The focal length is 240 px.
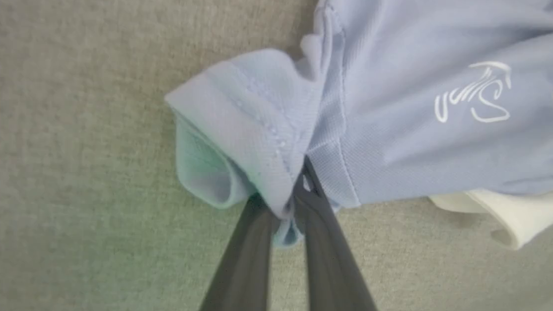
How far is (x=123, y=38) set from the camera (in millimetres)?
87

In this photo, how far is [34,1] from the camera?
7.6 centimetres

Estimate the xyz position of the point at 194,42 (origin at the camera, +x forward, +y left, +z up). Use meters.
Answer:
(0.095, 0.032, 0.045)

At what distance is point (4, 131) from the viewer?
0.262 ft

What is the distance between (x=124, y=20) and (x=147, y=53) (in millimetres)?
14

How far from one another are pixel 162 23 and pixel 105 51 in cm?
2.3

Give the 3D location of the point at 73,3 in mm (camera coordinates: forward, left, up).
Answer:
(80, 71, 53)

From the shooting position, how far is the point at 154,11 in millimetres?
89

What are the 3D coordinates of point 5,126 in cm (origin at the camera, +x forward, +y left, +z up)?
(7.9, 9.3, 1.0)

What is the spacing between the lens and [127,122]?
9.0 cm

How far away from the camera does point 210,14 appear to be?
0.095m

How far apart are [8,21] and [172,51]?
53 millimetres

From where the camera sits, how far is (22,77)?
0.077 m

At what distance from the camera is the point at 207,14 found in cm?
9.5

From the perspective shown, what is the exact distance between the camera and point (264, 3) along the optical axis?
0.099m
